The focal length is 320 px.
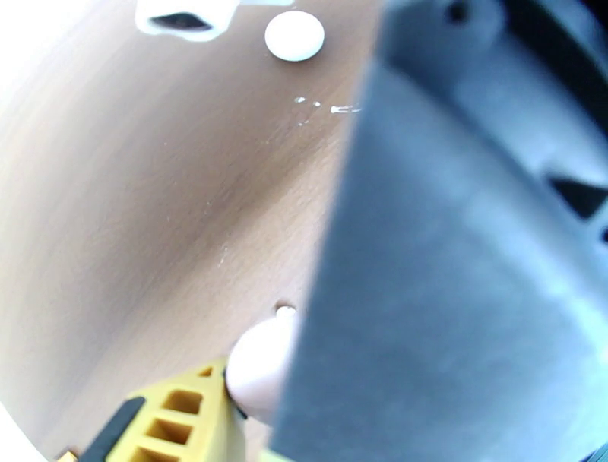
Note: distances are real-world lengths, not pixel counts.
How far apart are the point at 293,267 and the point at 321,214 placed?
0.046 meters

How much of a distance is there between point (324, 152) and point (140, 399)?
21.8 cm

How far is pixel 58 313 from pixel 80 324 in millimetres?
35

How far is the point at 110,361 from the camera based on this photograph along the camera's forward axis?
230 millimetres

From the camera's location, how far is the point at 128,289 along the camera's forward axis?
235mm

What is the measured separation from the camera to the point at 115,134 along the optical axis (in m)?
0.241

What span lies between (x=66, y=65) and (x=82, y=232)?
0.196m

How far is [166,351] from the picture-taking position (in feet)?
0.769

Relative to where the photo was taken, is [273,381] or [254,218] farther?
[254,218]

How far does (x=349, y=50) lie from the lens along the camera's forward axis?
0.837 feet

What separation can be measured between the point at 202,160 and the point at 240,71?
0.084 meters

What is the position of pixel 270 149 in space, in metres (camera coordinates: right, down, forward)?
(-0.033, -0.053, 0.247)

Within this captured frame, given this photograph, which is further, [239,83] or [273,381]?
[239,83]

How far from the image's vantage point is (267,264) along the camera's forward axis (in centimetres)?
24.3

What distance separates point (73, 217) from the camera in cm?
23.5

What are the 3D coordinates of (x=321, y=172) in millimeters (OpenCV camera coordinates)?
(6, -34, 248)

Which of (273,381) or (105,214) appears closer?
(273,381)

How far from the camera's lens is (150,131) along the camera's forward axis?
9.55 inches

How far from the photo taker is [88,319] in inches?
9.10

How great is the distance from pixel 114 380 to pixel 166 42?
330 millimetres

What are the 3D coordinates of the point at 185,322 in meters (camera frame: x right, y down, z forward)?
(-0.104, 0.087, 0.237)
